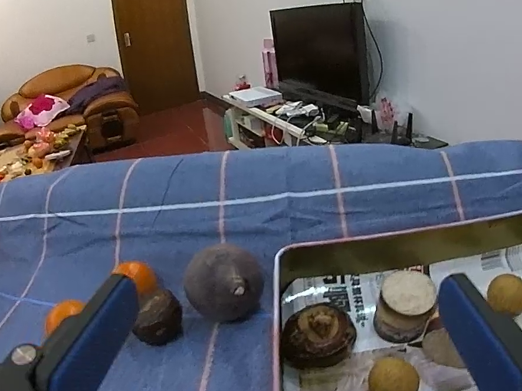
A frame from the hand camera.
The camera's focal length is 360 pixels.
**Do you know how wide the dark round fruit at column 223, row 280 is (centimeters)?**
My estimate is 4.8 cm.

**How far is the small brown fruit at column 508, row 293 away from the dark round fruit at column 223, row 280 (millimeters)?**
Somewhere around 171 mm.

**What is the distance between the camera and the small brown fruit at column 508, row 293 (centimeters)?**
The depth is 17.9 cm.

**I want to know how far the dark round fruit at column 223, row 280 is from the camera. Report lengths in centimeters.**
About 19.7 cm from the camera.

